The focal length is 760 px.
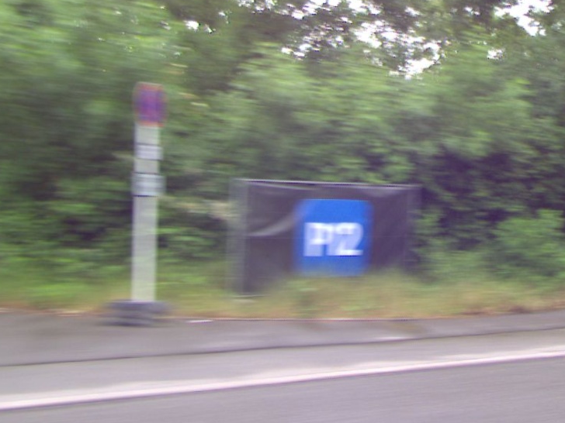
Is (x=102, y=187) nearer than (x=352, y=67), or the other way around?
(x=102, y=187)

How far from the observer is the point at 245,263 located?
1240 centimetres

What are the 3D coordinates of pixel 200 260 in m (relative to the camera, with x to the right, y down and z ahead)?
(-1.31, 0.79, 12.94)

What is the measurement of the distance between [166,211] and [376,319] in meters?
3.96

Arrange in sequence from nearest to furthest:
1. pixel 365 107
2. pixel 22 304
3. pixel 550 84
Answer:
1. pixel 22 304
2. pixel 365 107
3. pixel 550 84

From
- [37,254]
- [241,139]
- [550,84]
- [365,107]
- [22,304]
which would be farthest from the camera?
[550,84]

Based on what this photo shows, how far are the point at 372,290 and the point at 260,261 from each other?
185 cm

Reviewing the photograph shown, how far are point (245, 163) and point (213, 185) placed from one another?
75 cm

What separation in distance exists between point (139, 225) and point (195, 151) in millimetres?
1580

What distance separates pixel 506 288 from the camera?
12666 mm

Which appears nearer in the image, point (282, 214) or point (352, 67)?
point (282, 214)

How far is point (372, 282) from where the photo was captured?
1223cm

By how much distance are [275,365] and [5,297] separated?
5744mm

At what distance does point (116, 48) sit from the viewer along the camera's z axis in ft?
41.3

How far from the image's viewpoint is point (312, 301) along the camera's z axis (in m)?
11.7

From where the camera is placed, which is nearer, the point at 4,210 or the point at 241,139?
the point at 4,210

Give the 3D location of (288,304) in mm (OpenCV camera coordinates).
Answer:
(111, 1349, 11622)

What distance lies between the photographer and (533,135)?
588 inches

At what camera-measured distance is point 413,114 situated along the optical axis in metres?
13.8

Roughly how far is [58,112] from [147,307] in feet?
13.6

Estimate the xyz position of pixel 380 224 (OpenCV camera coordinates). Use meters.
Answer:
(1.76, 0.22, 13.39)

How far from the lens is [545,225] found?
13.8 metres

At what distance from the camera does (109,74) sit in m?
12.9
